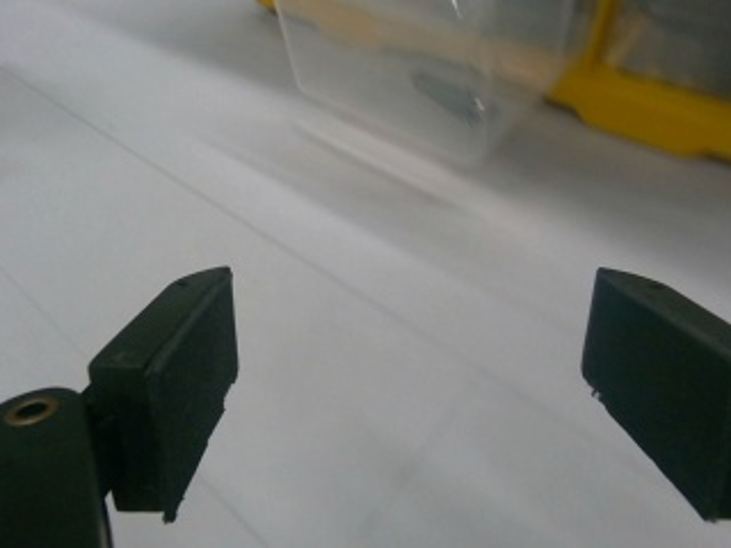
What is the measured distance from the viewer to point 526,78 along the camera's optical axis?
0.705ft

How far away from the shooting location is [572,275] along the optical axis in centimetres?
20.9

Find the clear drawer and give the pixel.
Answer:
(419, 69)

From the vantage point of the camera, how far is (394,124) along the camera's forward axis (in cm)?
23.9

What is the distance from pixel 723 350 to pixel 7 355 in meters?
0.256

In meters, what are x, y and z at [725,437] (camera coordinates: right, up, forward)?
(0.050, -0.023, 0.069)

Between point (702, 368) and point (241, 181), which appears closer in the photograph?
point (702, 368)

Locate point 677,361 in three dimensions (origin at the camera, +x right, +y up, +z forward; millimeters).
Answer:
(49, -14, 77)

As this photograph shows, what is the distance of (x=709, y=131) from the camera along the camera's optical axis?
0.730ft

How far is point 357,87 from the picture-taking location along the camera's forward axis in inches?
9.38

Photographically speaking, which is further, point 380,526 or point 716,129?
point 716,129

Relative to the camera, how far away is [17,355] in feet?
0.709

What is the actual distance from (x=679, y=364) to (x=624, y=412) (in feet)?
0.056

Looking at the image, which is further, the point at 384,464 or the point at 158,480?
the point at 384,464

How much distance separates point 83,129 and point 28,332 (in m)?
0.149

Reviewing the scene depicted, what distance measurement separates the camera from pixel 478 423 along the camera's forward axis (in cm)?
17.7

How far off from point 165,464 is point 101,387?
0.014m

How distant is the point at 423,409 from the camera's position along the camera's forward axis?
183 mm
